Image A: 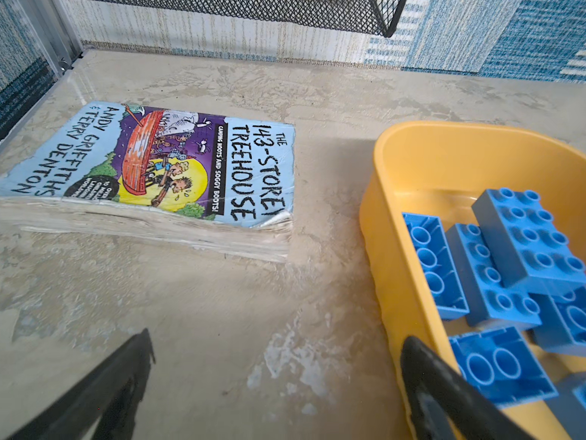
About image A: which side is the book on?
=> Left.
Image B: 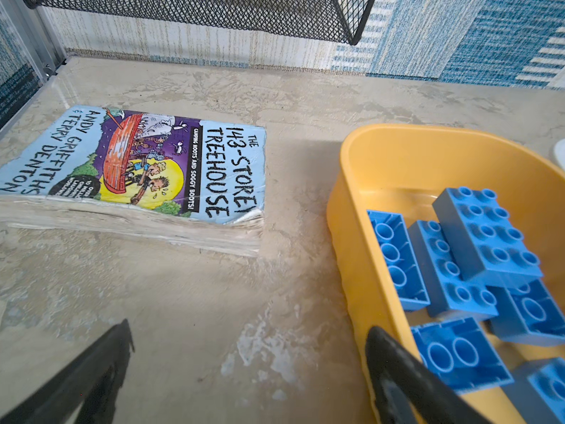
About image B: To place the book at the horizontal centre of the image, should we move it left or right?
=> Right.
